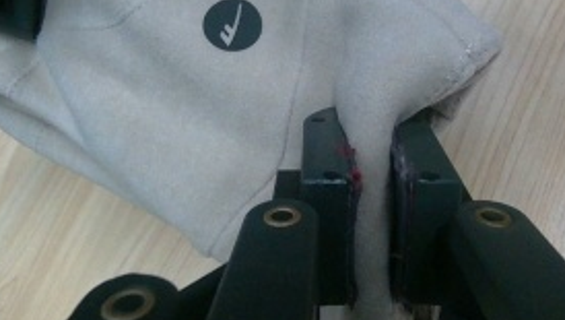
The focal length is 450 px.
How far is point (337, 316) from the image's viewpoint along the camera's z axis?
0.295 ft

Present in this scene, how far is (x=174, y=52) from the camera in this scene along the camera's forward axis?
0.438 ft

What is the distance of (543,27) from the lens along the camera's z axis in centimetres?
19.2

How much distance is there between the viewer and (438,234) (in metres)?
0.08

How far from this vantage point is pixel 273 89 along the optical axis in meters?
0.12

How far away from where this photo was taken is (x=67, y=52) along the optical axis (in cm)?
14.9

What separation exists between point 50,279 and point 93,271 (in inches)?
1.22

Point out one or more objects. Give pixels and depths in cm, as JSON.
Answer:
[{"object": "beige glove", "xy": [192, 60], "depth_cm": 13.1}]

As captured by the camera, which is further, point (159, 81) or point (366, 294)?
point (159, 81)

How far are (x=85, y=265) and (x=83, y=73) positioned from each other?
0.500 ft

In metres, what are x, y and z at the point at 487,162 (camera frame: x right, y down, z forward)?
(0.088, 0.001, 0.185)

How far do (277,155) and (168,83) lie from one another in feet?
0.14

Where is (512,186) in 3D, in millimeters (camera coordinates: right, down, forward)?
(95, 11, 178)

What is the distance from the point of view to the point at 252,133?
0.12 m

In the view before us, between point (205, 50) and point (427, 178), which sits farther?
point (205, 50)

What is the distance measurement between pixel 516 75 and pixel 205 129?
14.6 cm

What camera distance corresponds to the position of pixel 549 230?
6.57 inches

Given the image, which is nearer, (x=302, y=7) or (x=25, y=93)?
(x=302, y=7)
